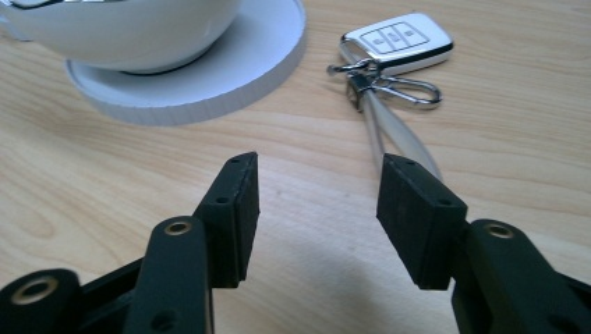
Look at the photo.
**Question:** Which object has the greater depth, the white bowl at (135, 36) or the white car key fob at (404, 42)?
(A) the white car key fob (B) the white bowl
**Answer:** A

